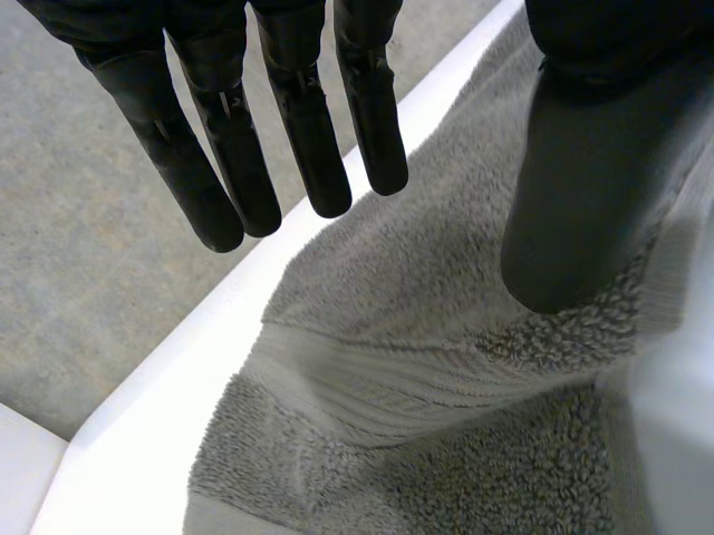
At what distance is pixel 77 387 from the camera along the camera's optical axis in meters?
0.619

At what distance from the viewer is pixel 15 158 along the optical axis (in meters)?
0.549

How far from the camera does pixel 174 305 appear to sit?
0.651 metres

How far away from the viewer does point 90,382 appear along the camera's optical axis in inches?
24.58

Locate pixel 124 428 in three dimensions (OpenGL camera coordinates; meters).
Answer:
(-0.261, -0.176, -0.485)

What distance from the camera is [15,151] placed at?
1.798ft

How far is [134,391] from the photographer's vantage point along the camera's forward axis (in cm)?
56.2

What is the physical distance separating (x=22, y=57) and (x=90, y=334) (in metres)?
0.365

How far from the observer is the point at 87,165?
58.0 cm

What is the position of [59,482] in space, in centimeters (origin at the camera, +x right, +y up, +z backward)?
(-34.5, -24.4, -50.1)

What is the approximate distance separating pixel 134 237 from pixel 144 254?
27 mm

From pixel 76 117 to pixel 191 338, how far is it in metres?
0.326

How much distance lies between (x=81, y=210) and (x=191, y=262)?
156 millimetres

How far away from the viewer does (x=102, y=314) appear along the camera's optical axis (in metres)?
0.615

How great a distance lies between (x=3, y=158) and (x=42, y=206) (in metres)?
0.069

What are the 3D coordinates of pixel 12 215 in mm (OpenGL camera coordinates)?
(-444, 72, -558)

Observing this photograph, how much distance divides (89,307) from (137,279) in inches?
2.87

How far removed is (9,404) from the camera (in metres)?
0.591
